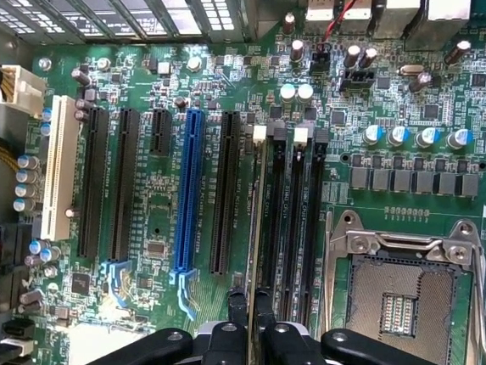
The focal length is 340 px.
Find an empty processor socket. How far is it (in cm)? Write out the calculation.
Pixel: (408, 299)
Edge pixels: (350, 305), (450, 314)
Apparent span = sqrt((450 - 350)**2 + (314 - 305)**2) = 100 px
Physical span ~ 4.8 cm
Distance = focal length * physical span / apparent span = 340 * 4.8 / 100 = 16.3 cm
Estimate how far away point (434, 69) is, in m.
0.171
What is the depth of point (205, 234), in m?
0.192
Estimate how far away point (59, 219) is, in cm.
19.8
